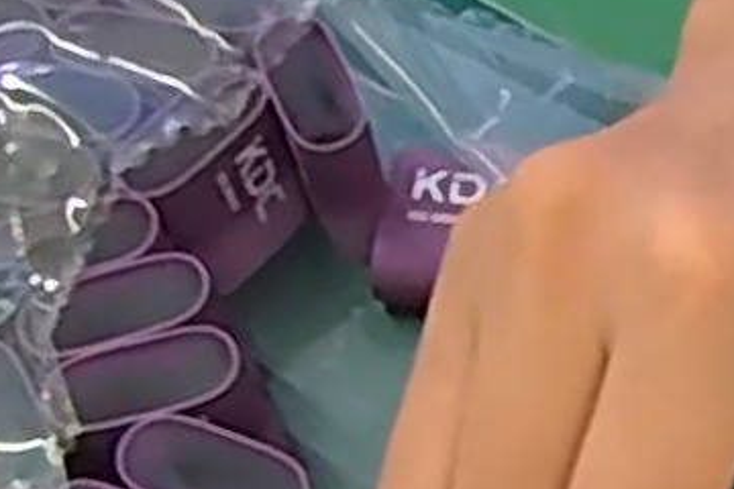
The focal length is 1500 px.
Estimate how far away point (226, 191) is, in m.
0.296
